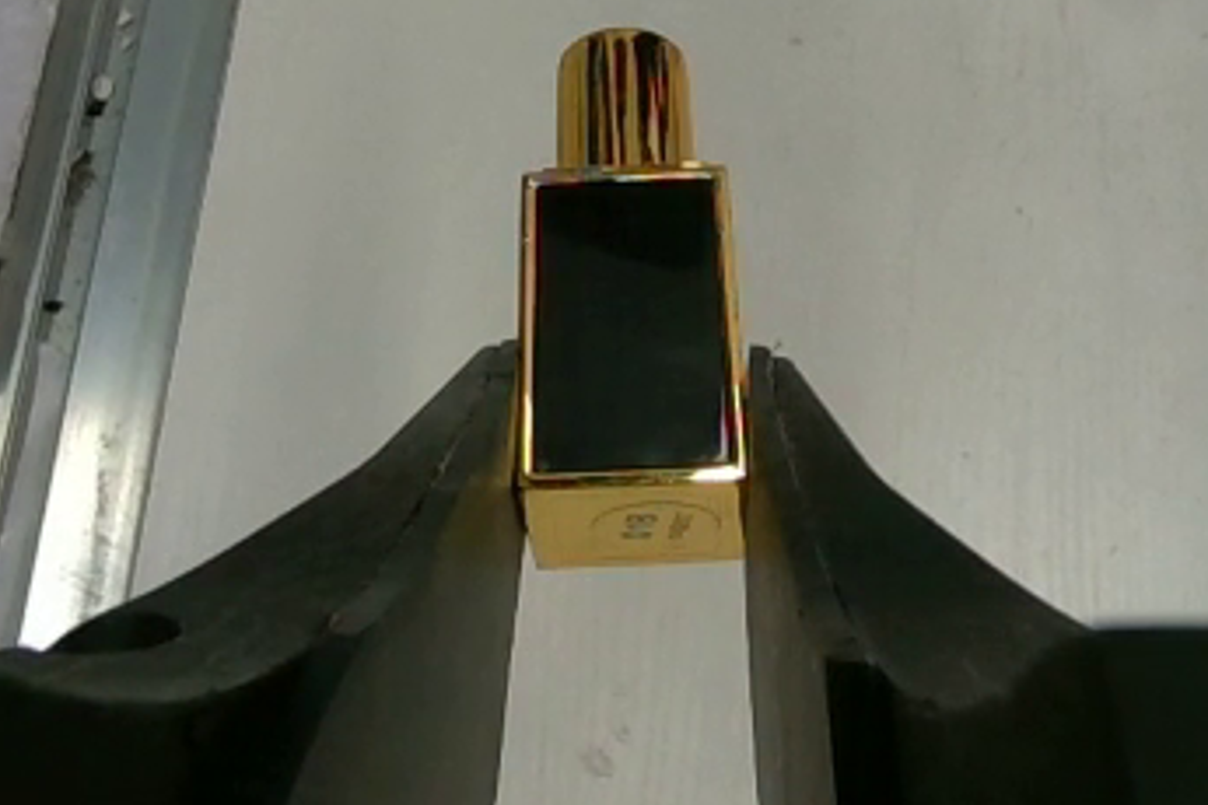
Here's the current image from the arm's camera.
Tell me the width of the gold-and-black lipstick tube in the real world.
Answer: about 0.8 in
Depth of the gold-and-black lipstick tube from the viewer?
Answer: about 5.4 in
